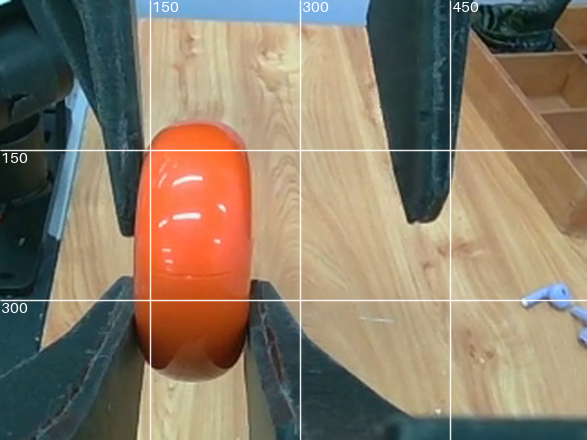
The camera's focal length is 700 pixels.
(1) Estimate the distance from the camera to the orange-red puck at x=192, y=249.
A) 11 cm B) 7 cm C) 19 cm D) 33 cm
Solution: A
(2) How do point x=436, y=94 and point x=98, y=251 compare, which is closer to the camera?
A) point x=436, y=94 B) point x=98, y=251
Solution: A
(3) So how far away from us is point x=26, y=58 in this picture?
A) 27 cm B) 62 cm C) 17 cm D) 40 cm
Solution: D
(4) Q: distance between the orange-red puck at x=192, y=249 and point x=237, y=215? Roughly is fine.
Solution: 1 cm
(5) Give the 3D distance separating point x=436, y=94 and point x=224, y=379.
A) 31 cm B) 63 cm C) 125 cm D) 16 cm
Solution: A
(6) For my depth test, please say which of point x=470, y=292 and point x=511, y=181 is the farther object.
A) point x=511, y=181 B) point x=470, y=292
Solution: A
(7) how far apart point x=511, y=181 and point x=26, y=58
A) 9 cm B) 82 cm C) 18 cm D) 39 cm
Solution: D
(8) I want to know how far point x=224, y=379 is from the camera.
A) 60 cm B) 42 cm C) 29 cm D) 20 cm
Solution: B
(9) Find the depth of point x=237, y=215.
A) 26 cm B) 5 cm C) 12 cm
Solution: C
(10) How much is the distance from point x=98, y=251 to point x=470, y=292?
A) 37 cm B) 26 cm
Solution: B
